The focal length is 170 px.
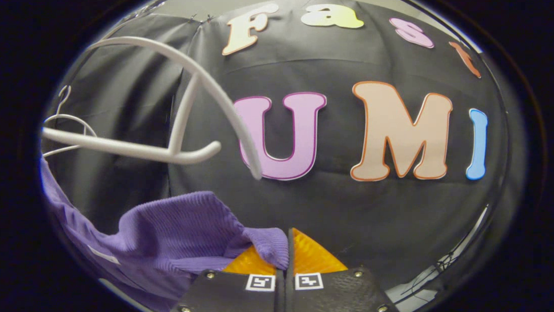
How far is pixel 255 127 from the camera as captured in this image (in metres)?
0.499

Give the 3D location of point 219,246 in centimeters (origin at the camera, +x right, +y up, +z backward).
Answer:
(-5.7, -9.8, -12.5)

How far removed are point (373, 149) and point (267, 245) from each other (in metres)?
0.386

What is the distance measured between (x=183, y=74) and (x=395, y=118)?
84.2cm

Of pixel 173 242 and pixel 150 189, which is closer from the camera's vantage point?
pixel 173 242

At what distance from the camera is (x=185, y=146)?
59.3cm

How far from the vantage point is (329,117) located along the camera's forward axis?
408 millimetres

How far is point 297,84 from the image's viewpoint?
0.428 metres

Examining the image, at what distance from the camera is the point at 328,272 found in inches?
2.30

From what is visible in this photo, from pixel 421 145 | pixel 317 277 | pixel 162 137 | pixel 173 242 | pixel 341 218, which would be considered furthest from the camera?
pixel 162 137

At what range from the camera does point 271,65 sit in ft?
1.487

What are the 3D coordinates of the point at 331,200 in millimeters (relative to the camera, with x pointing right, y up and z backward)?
(161, -147, -436)

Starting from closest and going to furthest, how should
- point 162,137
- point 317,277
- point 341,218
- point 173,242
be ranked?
point 317,277 → point 173,242 → point 341,218 → point 162,137

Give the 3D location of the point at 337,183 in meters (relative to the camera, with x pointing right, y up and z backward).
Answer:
(0.171, -0.088, -0.426)

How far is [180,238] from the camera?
11.7cm

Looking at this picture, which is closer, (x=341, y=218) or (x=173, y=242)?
(x=173, y=242)

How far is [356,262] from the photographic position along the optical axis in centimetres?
40.3

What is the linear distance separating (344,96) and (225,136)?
1.330ft

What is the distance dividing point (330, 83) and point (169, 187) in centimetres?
81.4

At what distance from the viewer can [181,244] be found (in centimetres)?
11.6

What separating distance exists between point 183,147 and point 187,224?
1.915 feet

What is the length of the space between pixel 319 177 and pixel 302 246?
0.359m
